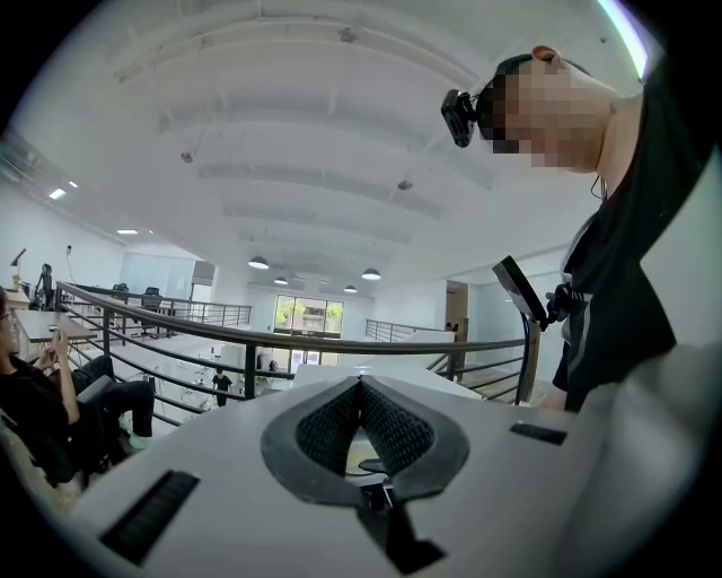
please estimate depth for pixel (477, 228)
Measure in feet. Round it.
Roughly 9 ft.

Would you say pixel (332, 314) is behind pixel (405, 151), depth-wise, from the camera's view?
Yes.

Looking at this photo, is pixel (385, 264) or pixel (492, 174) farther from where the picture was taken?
Pixel (385, 264).

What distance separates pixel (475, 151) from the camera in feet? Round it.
Roughly 6 ft.

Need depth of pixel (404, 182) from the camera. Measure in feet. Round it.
Roughly 7 ft.

